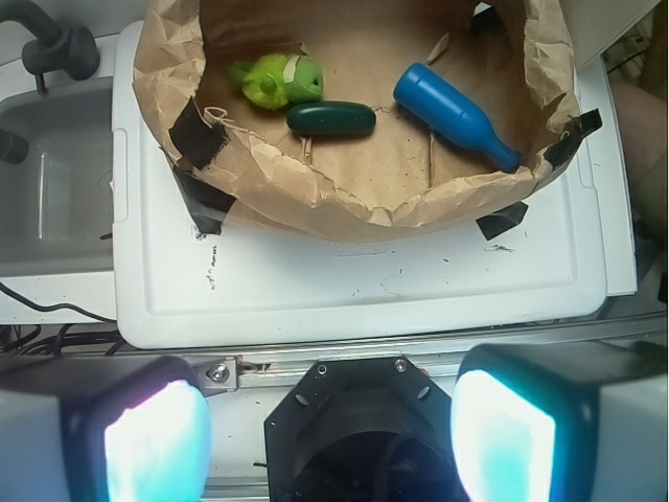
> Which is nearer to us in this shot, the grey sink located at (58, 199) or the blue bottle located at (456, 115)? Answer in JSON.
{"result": "blue bottle"}
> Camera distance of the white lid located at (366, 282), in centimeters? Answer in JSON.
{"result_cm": 28.0}
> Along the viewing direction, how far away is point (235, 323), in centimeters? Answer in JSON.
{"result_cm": 28.0}
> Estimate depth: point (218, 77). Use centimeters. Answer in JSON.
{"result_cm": 29.1}
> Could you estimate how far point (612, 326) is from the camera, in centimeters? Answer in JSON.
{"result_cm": 27.4}
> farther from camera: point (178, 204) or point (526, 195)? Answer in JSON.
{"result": "point (178, 204)"}
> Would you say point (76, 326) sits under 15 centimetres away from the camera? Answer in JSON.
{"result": false}
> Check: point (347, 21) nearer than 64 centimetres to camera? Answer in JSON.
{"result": true}
